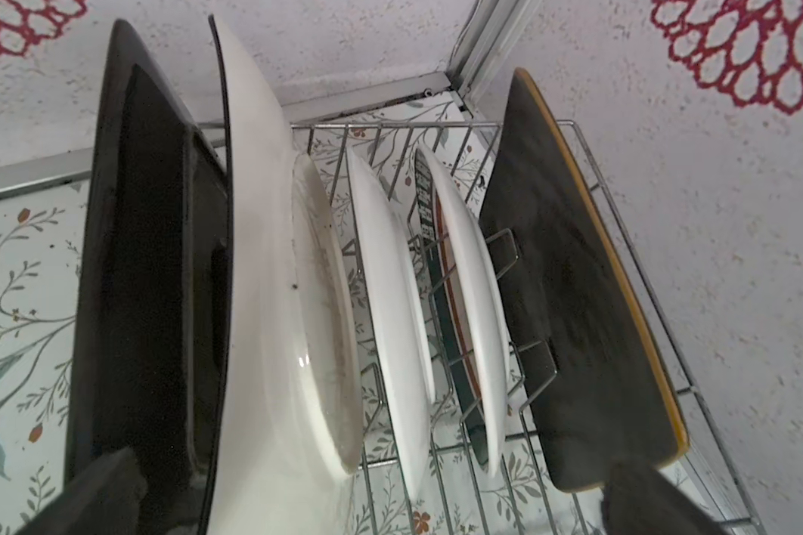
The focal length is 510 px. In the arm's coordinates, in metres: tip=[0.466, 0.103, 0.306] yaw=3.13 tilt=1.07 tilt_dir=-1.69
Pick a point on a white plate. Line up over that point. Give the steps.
White plate: at (403, 350)
Going straight down, the gripper lands at: (307, 524)
Error right in the picture ~ 0.042 m
Error up in the picture ~ 0.066 m
Picture right, in the arm's axes = (cos(yaw), sin(yaw)) = (cos(3.13), sin(3.13)) = (-1.000, 0.012)
Picture up, in the arm's axes = (-sin(yaw), cos(yaw)) = (-0.012, -1.000)
Move = error right * picture right + error up * picture up = 0.042 * (-1.000, 0.012) + 0.066 * (-0.012, -1.000) = (-0.043, -0.065) m
Target = tip + move = (0.466, 0.103) + (-0.043, -0.065) = (0.423, 0.038) m
Length of the move = sqrt((-0.043)**2 + (-0.065)**2) = 0.078 m
Lined up before the move (within 0.02 m)? 0.078 >= 0.02, so no
